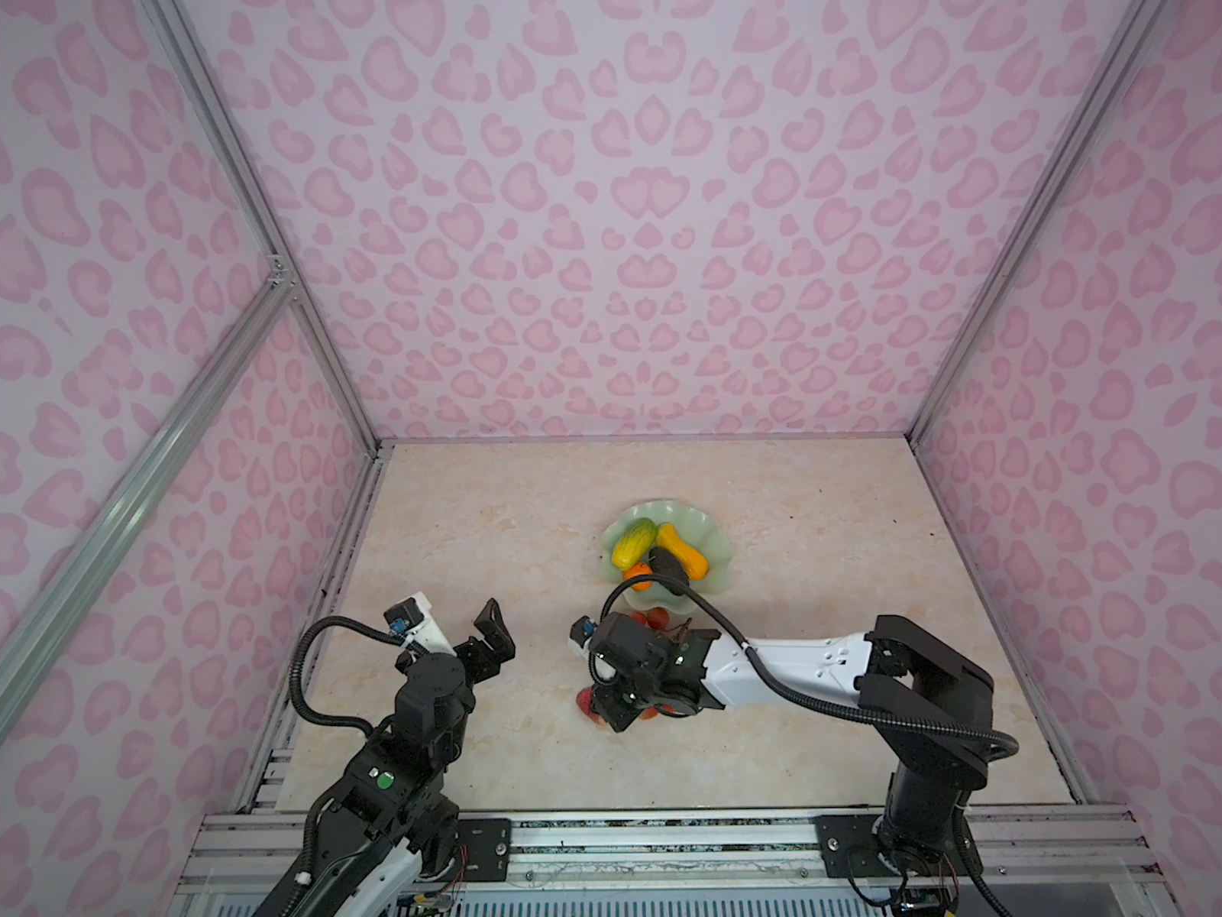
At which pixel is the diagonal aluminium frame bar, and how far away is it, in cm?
(198, 392), 74.7 cm
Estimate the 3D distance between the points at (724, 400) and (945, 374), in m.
0.429
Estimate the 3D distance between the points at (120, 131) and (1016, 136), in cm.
117.0
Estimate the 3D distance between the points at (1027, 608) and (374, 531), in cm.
117.1
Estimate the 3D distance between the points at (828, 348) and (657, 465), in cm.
40.4
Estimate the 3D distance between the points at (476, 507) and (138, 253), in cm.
62.2
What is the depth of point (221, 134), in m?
0.784
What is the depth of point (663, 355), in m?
1.115
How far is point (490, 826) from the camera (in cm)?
76.2
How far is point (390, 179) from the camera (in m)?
0.869
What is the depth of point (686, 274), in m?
0.990
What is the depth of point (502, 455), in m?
1.217
